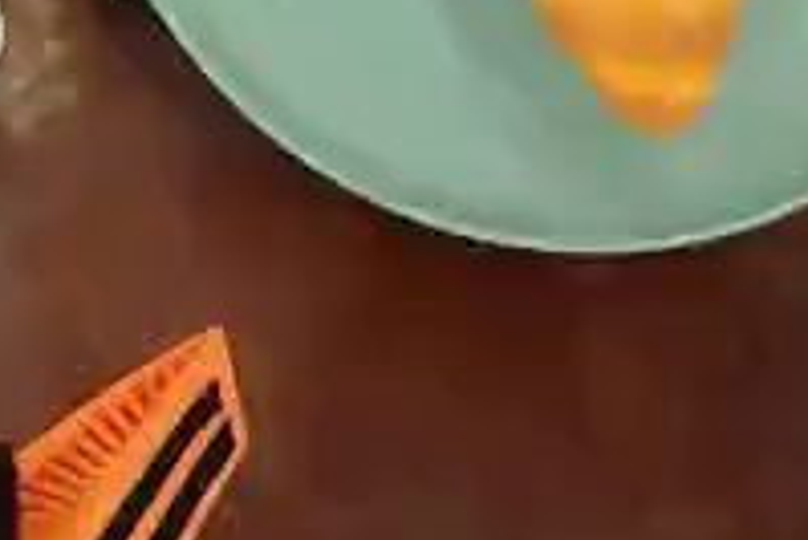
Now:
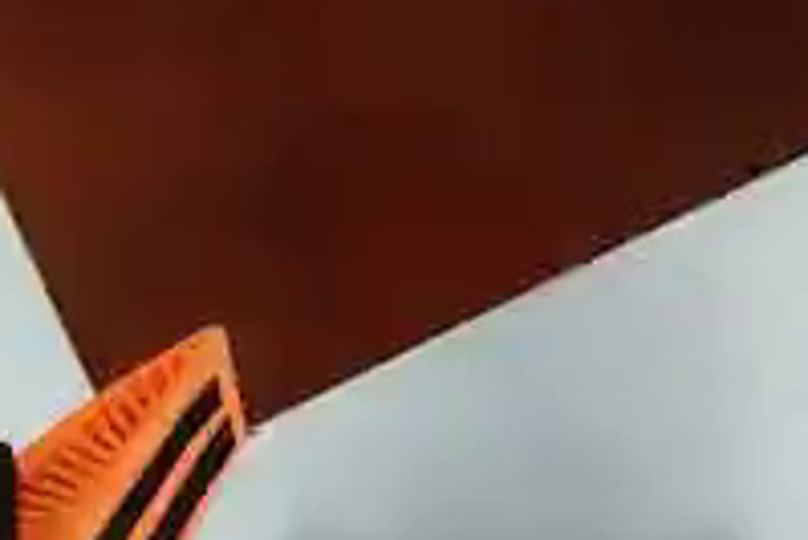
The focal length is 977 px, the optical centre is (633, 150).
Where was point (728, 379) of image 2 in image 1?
out of view
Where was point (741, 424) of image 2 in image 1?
out of view
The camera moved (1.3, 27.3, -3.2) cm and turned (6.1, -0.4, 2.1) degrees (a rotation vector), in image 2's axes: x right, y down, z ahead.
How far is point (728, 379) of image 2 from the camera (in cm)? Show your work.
In image 1: out of view, so can't triangulate
Estimated depth ≈ 98.5 cm
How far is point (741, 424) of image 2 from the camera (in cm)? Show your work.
In image 1: out of view, so can't triangulate
Estimated depth ≈ 98.8 cm
